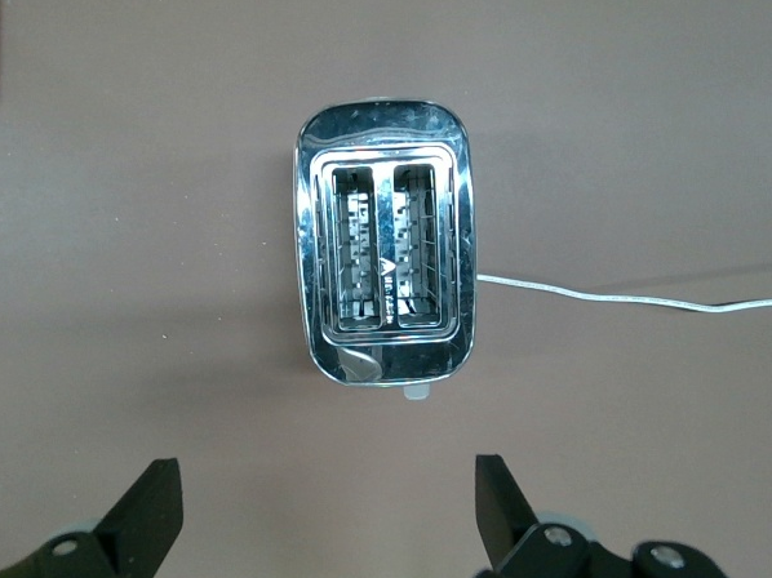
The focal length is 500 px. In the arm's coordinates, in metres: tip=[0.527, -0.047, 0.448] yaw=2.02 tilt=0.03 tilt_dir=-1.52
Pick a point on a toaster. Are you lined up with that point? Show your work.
Toaster: pixel (385, 275)
Going straight down, the gripper lands at: (355, 315)
Error right in the picture ≈ 0.027 m
Error up in the picture ≈ 0.037 m
Picture right, in the arm's axes = (cos(yaw), sin(yaw)) = (cos(2.02), sin(2.02)) = (-0.434, 0.901)
Picture up, in the arm's axes = (-sin(yaw), cos(yaw)) = (-0.901, -0.434)
Move = error right * picture right + error up * picture up = 0.027 * (-0.434, 0.901) + 0.037 * (-0.901, -0.434) = (-0.045, 0.008) m
Goal = tip + move = (0.527, -0.047) + (-0.045, 0.008) = (0.482, -0.039) m
Length of the move = sqrt((-0.045)^2 + 0.008^2) = 0.046 m
Lined up (within 0.02 m)? 0.046 >= 0.02, so no
